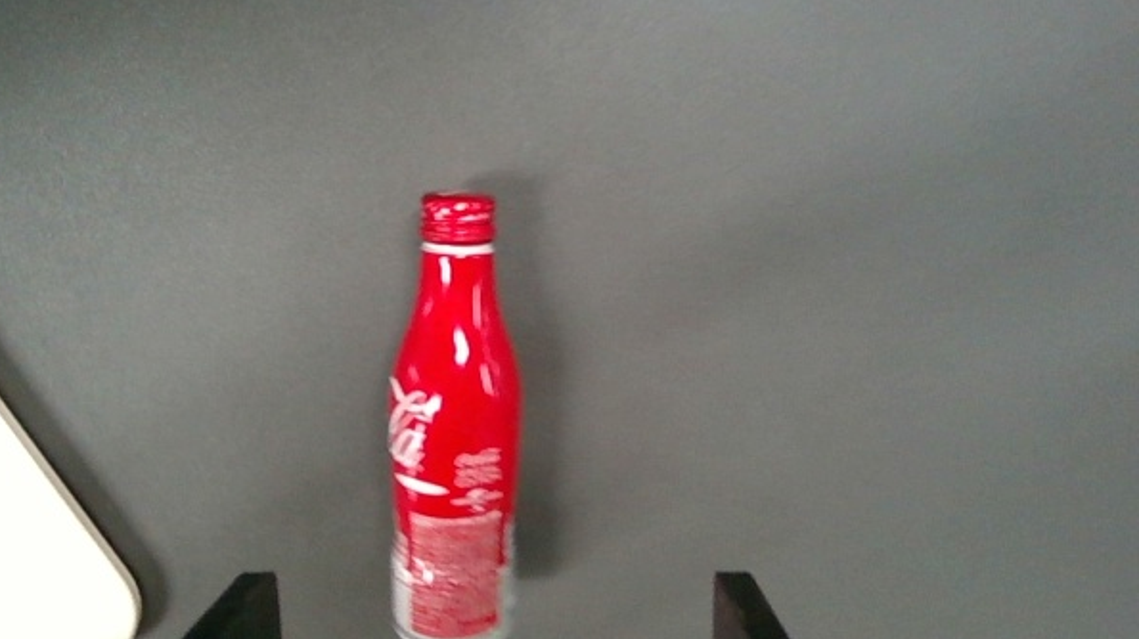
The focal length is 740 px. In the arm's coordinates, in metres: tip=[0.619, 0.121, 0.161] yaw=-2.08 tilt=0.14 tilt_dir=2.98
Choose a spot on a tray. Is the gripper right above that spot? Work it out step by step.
Tray: at (0, 544)
Where the gripper would land: (493, 391)
Error right in the picture ≈ -0.220 m
Error up in the picture ≈ -0.076 m
Picture right, in the arm's axes = (cos(yaw), sin(yaw)) = (cos(-2.08), sin(-2.08)) = (-0.487, -0.873)
Picture up, in the arm's axes = (-sin(yaw), cos(yaw)) = (0.873, -0.487)
Move = error right × picture right + error up × picture up = -0.220 × (-0.487, -0.873) + (-0.076) × (0.873, -0.487) = (0.041, 0.229) m
Goal = tip + move = (0.619, 0.121) + (0.041, 0.229) = (0.660, 0.350) m
Length of the move = √(0.041² + 0.229²) = 0.233 m
Lined up (within 0.02 m)? 0.233 ≥ 0.02, so no
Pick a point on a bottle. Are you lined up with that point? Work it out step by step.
Bottle: at (452, 429)
Where the gripper would land: (493, 391)
Error right in the picture ≈ -0.015 m
Error up in the picture ≈ -0.012 m
Picture right, in the arm's axes = (cos(yaw), sin(yaw)) = (cos(-2.08), sin(-2.08)) = (-0.487, -0.873)
Picture up, in the arm's axes = (-sin(yaw), cos(yaw)) = (0.873, -0.487)
Move = error right × picture right + error up × picture up = -0.015 × (-0.487, -0.873) + (-0.012) × (0.873, -0.487) = (-0.003, 0.019) m
Goal = tip + move = (0.619, 0.121) + (-0.003, 0.019) = (0.616, 0.140) m
Length of the move = √((-0.003)² + 0.019²) = 0.019 m
Lined up (within 0.02 m)? 0.019 < 0.02, so yes
